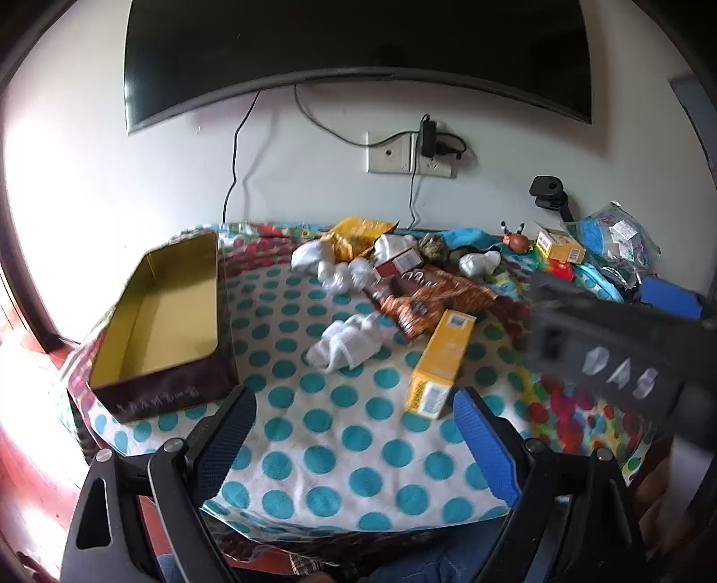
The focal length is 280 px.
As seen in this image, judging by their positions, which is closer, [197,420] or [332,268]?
[197,420]

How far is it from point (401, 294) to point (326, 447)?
17.1 centimetres

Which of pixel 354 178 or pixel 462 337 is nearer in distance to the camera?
pixel 462 337

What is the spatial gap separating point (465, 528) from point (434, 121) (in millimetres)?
603

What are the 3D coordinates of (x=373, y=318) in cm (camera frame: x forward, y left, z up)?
(27.1, -1.9, -0.9)

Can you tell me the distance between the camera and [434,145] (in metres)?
0.416

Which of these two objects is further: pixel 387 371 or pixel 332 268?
pixel 332 268

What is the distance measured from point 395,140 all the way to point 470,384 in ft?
1.484

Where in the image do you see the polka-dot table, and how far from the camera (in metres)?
(341, 453), 0.192 metres

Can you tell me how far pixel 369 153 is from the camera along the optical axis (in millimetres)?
477

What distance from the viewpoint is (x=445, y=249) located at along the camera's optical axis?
39.5cm

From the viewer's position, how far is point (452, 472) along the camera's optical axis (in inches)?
6.76

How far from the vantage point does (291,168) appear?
1.665 feet

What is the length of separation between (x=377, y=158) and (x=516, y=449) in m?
0.536

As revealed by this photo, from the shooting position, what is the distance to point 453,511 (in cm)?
14.7

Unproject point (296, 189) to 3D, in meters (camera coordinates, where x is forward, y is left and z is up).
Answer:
(0.535, 0.122, 0.251)

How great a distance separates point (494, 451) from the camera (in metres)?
0.071

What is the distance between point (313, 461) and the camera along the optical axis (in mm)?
186
